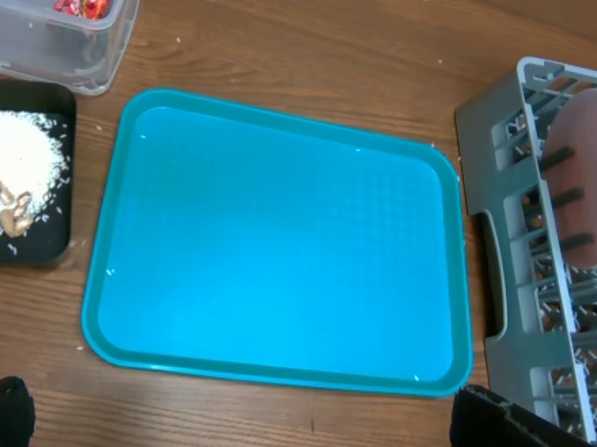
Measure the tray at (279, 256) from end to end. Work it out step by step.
Physical span ≈ 41.3 cm
Endpoints: (100, 222), (464, 266)
Apparent span = √((464 - 100)² + (266 - 222)²) = 367 px
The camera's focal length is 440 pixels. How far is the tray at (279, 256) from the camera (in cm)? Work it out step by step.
Depth = focal length × physical span / apparent span = 440 × 41.3 / 367 = 49.5 cm
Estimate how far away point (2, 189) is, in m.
0.426
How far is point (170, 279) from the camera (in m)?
0.446
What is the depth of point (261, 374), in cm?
43.6
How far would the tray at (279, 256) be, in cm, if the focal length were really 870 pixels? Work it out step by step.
Depth = focal length × physical span / apparent span = 870 × 41.3 / 367 = 97.9 cm
